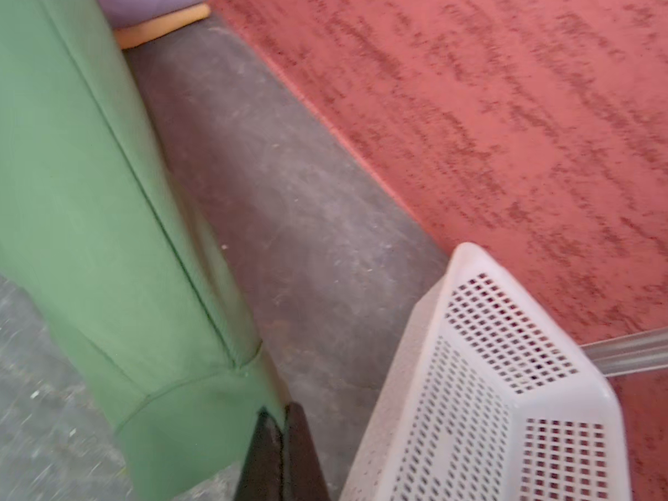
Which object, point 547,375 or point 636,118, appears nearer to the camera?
point 636,118

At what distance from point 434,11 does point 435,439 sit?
0.469 meters

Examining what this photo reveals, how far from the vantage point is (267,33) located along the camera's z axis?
55.9 cm

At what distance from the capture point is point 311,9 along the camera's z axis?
51.0 centimetres

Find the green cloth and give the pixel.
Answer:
(38, 153)

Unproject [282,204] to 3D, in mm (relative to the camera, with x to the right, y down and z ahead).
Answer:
(-68, -56, 469)

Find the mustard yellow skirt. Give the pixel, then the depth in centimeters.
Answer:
(162, 24), 43.7 centimeters

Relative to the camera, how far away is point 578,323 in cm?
64.5

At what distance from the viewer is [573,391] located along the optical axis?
1.734 feet

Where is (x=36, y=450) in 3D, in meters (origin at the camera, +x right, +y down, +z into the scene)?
(-0.210, 0.133, 0.244)

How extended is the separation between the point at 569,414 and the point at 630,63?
38.1 cm

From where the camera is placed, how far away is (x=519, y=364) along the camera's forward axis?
0.542 metres

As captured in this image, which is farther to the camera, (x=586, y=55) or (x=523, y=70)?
(x=523, y=70)

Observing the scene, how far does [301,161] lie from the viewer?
521mm

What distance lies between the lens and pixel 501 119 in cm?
50.5

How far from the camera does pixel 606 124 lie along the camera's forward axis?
18.44 inches

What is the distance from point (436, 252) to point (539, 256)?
138 millimetres

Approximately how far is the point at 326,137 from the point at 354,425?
37.5 centimetres

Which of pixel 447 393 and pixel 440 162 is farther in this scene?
pixel 440 162
